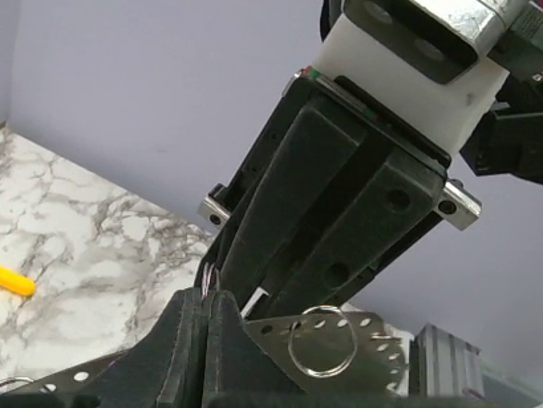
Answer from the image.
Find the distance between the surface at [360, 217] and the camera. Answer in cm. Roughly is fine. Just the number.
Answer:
17
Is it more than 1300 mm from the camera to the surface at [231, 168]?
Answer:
no
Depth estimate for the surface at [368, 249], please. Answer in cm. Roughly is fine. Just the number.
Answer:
18
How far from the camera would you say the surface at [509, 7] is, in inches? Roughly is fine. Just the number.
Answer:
5
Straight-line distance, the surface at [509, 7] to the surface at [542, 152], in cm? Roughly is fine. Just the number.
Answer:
13
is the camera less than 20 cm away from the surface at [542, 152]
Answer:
no
